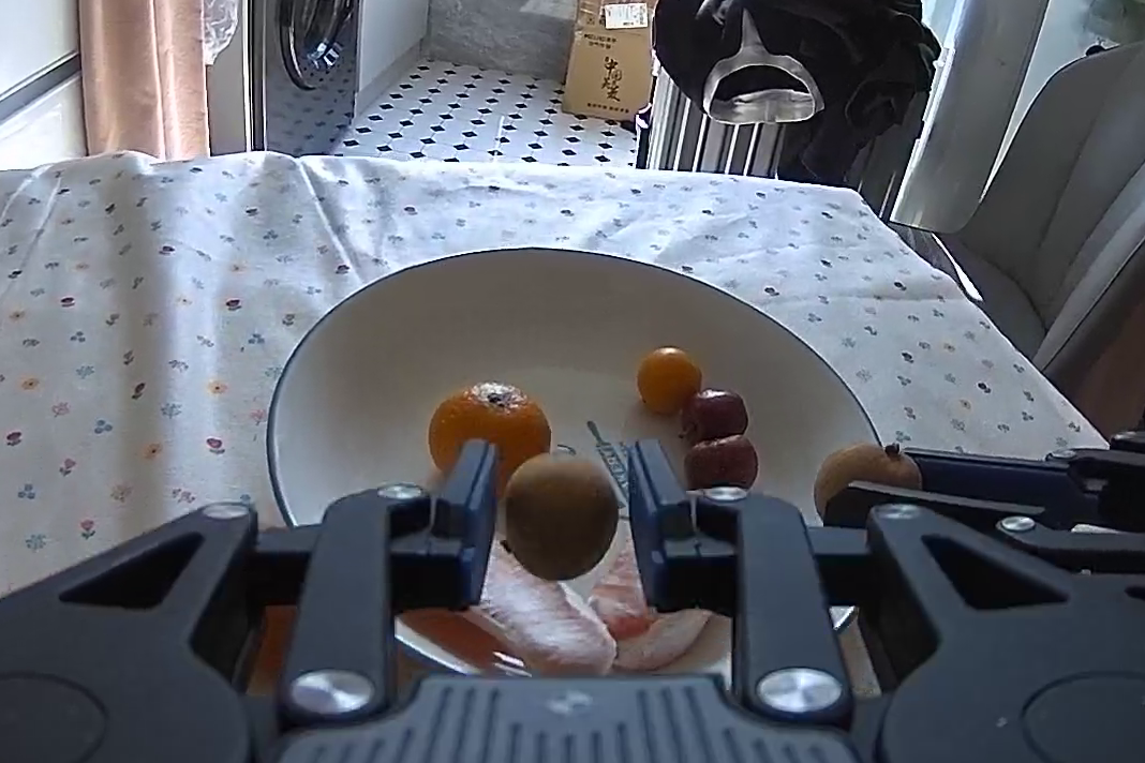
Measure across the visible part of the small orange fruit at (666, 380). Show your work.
Physical size: about 2.6 cm
Endpoints: (642, 405), (691, 356)
Size in pixels = sqrt((691 - 642)^2 + (405 - 356)^2) = 69 px
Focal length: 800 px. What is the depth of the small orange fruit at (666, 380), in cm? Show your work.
Distance = focal length * physical size / size in pixels = 800 * 2.6 / 69 = 30.1 cm
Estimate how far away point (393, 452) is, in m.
0.266
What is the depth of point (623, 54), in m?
2.403
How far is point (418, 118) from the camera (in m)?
2.335
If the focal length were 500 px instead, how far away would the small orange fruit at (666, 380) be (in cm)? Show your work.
Distance = focal length * physical size / size in pixels = 500 * 2.6 / 69 = 18.8 cm
